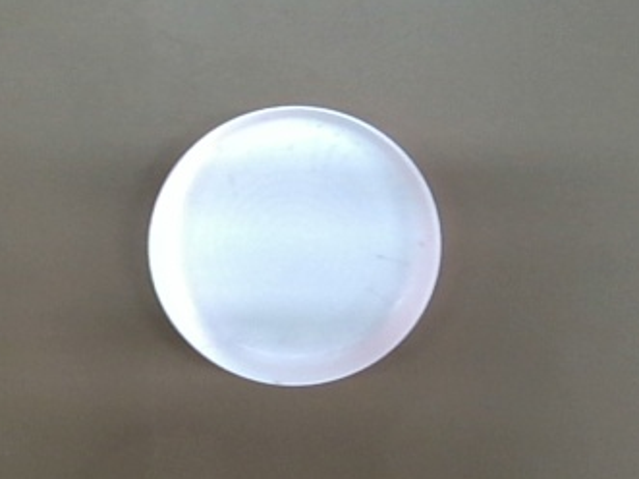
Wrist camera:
**How far is the spot at <450, 126> from where the picture was taken?**
48.4 centimeters.

**how far the spot at <593, 132> from the spot at <246, 275>**
23.3 centimeters.

**Depth reading at the spot at <99, 140>?**
47.7 centimeters.

**Estimate how far the spot at <24, 147> lies from the spot at <99, 140> in the physical scene.**
5.1 centimeters.

**depth of the spot at <448, 95>**
47.9 centimeters.

**Say how far the spot at <450, 126> is from the spot at <448, 95>.**
1.9 centimeters.

